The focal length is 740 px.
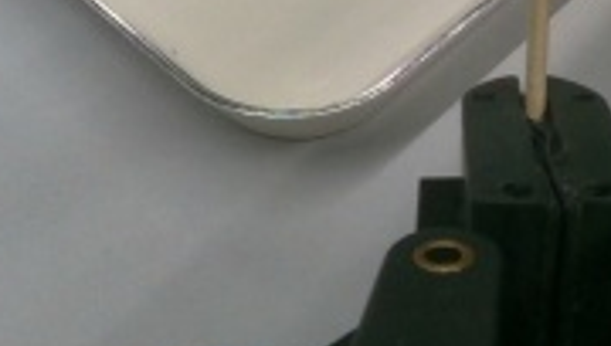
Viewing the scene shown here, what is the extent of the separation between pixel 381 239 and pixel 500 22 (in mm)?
68

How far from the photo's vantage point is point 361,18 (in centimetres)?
18.6

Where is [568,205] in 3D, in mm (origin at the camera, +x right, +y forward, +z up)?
(29, 78, -4)

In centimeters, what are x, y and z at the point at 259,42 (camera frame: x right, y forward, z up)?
(-1.1, 18.4, 3.2)

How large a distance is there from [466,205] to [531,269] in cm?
1.0

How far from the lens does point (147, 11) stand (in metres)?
0.19

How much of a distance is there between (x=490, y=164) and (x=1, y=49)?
0.14m

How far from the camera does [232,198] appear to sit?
0.16m

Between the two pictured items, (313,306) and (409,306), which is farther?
(313,306)

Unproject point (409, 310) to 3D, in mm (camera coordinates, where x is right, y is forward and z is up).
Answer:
(9, 65, -12)

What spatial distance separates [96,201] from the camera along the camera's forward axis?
165 millimetres

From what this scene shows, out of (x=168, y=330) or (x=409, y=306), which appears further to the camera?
(x=168, y=330)

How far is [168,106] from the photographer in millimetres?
177

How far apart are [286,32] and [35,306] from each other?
8.1 cm

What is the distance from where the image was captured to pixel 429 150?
6.52 inches

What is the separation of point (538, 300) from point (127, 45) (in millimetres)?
135

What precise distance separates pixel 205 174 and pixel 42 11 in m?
0.07

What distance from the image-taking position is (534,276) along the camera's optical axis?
0.08 metres

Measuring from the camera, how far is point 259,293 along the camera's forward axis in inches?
5.97

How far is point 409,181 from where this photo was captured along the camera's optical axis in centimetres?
16.2
